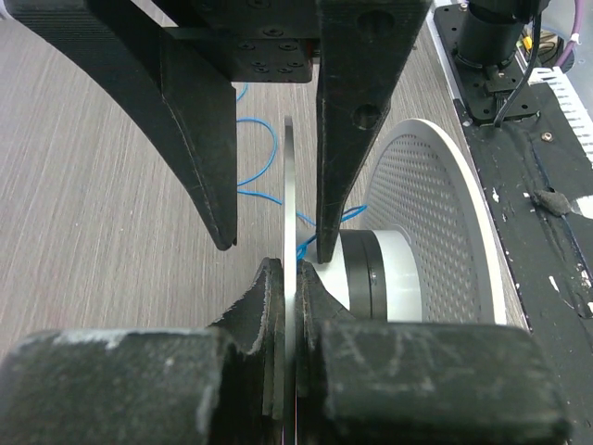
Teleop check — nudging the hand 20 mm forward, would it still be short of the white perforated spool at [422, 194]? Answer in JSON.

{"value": true}

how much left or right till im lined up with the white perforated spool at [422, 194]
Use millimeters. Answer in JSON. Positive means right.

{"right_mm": 60}

